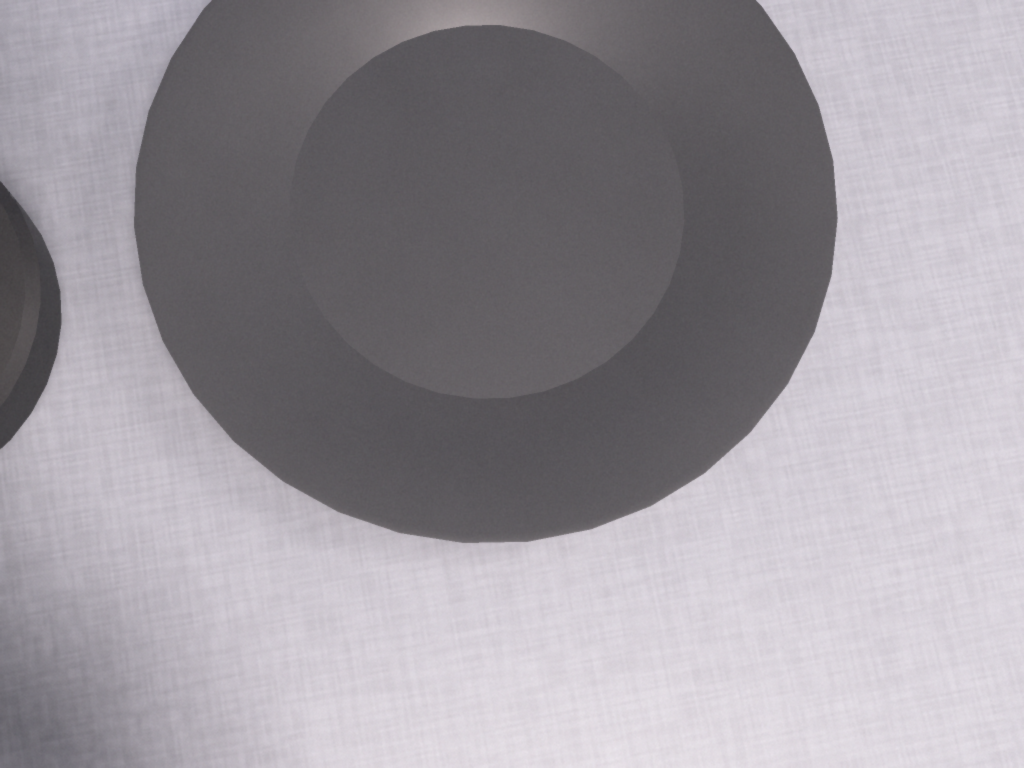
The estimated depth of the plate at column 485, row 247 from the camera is 53.9 cm.
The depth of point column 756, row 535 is 52.3 cm.
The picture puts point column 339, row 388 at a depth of 52.1 cm.
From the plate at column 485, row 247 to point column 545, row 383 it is 5.4 cm.
